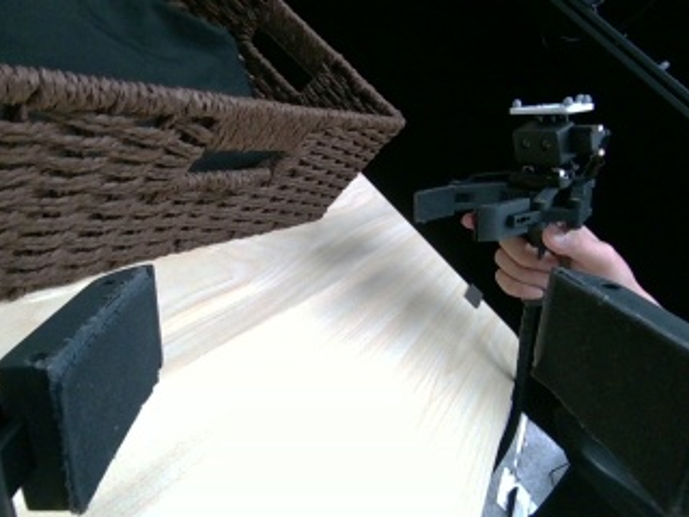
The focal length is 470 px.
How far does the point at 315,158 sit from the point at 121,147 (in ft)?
0.548

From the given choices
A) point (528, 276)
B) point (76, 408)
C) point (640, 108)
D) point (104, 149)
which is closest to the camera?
point (76, 408)

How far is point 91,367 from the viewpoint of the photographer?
67 mm

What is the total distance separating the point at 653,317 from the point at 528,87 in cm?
135.6

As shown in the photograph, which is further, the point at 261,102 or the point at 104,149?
the point at 261,102

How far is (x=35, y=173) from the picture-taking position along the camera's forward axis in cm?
15.4

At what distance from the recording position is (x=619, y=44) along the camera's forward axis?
1.114m

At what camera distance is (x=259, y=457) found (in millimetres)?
237

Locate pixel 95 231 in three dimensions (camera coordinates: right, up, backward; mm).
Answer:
(-116, 13, -209)

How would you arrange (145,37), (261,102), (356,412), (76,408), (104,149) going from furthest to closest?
(145,37) > (356,412) > (261,102) > (104,149) > (76,408)

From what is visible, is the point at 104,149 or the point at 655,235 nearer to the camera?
the point at 104,149

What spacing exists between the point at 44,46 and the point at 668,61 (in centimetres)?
126.7

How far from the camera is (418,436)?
0.333 meters

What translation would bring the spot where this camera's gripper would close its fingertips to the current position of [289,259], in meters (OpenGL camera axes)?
(-0.046, 0.007, -0.262)

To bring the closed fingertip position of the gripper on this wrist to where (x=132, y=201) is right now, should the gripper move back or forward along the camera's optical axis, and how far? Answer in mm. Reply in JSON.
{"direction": "forward", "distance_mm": 95}

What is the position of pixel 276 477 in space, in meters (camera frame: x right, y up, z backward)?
(-0.035, -0.112, -0.236)

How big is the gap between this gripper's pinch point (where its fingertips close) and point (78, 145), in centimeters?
11.3

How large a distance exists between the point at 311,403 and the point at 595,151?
290 mm

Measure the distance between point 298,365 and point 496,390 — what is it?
0.238 m

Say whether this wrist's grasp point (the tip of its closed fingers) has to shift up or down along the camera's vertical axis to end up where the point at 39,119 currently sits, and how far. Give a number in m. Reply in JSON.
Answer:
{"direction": "up", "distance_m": 0.051}

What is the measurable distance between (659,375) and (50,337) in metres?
0.089

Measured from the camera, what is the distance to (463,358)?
0.457 metres

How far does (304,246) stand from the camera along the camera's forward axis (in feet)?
1.327

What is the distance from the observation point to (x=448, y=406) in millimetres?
385

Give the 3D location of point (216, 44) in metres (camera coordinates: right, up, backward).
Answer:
(-0.111, 0.185, -0.394)

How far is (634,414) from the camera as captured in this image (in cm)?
7.6
